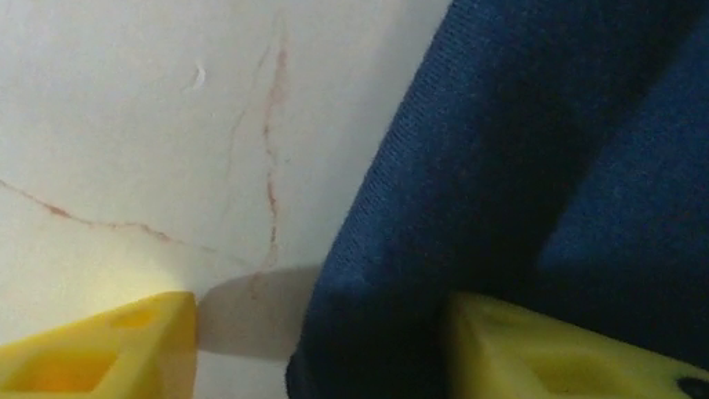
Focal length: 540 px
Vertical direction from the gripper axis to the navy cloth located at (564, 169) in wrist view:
up
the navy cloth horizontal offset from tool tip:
36 millimeters to the right
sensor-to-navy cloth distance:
80 millimeters
